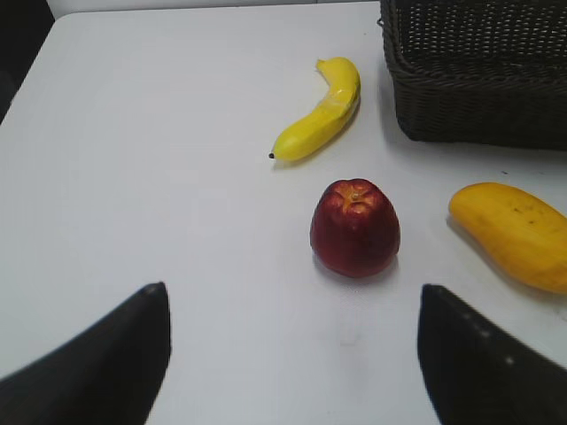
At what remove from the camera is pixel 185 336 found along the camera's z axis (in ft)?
1.112

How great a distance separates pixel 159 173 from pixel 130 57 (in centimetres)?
21.1

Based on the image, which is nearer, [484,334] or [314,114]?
[484,334]

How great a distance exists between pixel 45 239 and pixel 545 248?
41.0 centimetres

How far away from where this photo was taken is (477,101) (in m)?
0.391

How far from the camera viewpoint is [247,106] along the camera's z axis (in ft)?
1.681

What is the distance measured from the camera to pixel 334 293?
0.366 metres

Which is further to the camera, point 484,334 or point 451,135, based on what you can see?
point 451,135

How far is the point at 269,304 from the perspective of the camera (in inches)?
14.10

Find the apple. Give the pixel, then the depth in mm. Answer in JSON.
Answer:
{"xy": [354, 227], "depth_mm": 308}

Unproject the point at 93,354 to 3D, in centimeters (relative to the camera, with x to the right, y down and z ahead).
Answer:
(-3.6, 2.9, 8.2)

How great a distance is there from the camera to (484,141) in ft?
1.454

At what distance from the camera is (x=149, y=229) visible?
400 mm

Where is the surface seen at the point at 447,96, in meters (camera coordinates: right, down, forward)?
(0.144, -0.092, 0.390)

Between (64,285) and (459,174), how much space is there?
38.2 centimetres

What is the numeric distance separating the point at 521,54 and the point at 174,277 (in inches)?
18.03

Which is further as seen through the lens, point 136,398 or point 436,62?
point 436,62

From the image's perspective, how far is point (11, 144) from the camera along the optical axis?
46.3 centimetres
